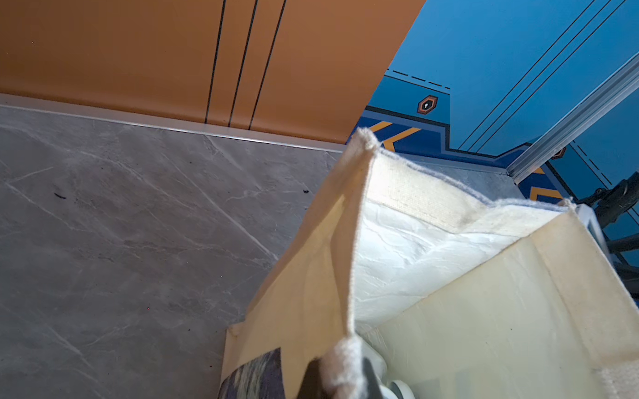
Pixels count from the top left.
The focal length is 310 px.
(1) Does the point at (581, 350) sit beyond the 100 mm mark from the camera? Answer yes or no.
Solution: yes
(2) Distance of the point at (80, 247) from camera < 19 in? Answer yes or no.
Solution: yes
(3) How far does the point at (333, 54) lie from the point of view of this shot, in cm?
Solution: 48.7 cm
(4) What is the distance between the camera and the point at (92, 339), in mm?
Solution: 304 mm
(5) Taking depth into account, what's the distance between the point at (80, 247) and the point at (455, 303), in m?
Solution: 0.376 m
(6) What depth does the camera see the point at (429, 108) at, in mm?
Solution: 663 mm
